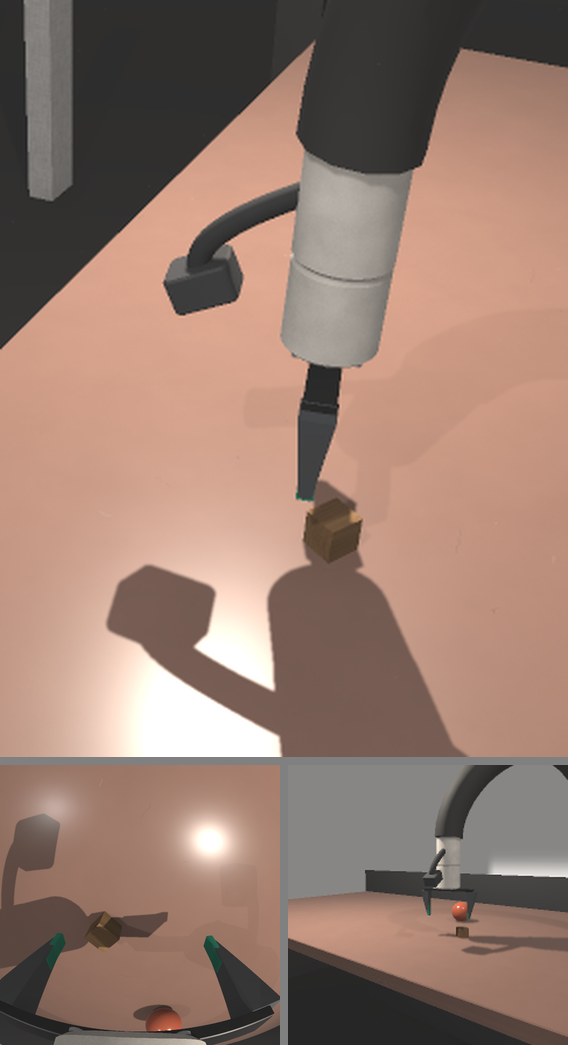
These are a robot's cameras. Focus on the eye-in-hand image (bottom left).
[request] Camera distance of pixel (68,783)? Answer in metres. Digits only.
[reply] 0.105
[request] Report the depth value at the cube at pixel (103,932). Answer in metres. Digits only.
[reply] 0.139
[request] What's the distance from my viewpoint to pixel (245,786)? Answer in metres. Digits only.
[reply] 0.101
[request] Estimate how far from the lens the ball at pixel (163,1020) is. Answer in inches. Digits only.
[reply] 7.6
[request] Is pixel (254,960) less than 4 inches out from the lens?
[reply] No.
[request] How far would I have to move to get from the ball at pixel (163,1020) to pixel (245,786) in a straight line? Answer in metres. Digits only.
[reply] 0.314
